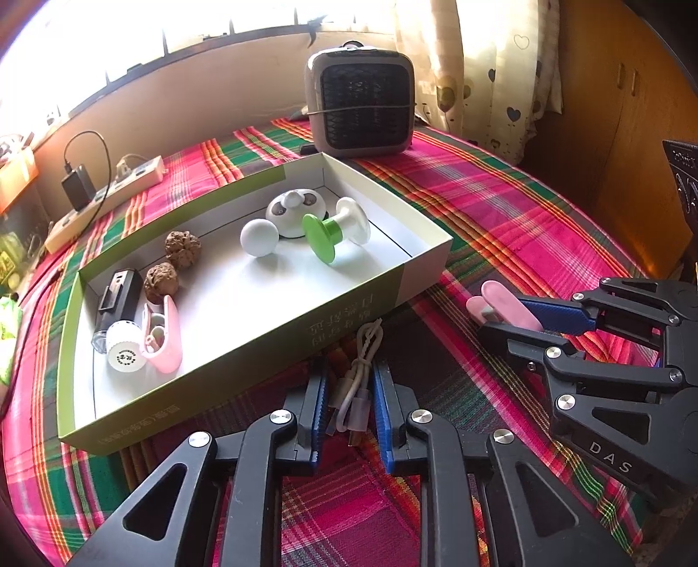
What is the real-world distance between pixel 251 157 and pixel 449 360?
1.097 ft

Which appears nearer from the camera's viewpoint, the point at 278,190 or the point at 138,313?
the point at 138,313

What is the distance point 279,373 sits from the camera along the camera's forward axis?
0.417ft

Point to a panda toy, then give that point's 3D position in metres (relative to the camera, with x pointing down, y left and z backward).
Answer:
[295,207], at (-0.063, 0.038, -0.182)

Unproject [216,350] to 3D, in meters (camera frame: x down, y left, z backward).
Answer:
(0.030, 0.073, -0.133)

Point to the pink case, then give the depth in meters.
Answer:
(506, 298), 0.121 meters

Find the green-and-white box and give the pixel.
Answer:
(350,314)

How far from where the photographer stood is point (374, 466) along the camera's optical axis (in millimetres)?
99

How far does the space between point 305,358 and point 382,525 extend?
0.294 feet

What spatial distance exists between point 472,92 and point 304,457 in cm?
87.6

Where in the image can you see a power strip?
[105,196]

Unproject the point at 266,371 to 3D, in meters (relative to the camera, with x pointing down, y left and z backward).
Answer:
(0.034, 0.038, -0.116)

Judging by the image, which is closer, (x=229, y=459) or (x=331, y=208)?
(x=229, y=459)

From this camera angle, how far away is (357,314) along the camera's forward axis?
5.05 inches

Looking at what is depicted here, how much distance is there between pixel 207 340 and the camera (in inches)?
5.39

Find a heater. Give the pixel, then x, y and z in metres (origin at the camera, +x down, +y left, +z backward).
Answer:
(361, 101), at (-0.199, -0.013, -0.222)

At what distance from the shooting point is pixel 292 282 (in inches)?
6.40

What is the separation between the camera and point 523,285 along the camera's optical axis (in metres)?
0.16

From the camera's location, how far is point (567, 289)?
0.16m

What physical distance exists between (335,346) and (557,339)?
0.11 meters

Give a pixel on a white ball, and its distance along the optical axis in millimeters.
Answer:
(259, 237), 166 millimeters

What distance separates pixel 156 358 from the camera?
0.364ft

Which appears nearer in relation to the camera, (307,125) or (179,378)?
(179,378)
